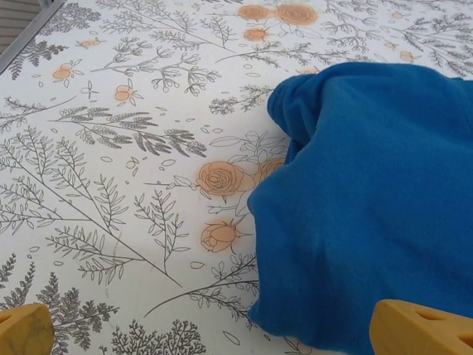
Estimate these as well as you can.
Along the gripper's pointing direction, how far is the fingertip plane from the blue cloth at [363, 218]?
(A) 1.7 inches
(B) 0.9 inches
(A)
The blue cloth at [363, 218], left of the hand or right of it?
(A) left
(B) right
(B)
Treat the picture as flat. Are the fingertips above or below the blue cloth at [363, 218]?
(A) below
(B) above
(A)
